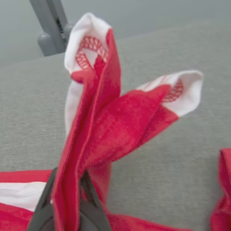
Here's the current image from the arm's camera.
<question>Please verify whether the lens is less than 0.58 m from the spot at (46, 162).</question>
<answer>Yes</answer>
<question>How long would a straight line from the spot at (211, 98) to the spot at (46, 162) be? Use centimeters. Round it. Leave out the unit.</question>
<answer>18</answer>
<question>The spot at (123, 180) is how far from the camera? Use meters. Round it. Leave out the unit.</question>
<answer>0.21</answer>
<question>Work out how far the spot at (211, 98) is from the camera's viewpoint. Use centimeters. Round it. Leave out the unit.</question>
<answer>26</answer>
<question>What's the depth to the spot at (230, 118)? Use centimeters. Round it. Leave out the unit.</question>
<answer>24</answer>
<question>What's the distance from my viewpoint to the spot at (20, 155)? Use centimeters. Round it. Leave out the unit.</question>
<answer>25</answer>
